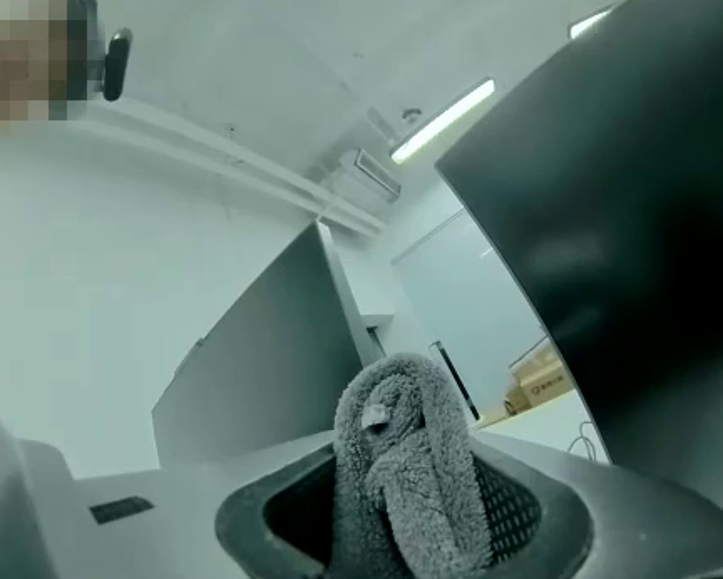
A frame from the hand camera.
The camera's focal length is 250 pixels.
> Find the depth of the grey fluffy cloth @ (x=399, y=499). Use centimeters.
about 5.9 centimeters
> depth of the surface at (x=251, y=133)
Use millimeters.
about 2207 millimeters
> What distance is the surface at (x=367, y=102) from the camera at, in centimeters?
about 238.7 centimeters
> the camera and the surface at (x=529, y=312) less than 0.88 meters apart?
no
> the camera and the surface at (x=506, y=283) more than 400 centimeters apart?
no
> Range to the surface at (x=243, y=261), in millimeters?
about 1794 millimeters
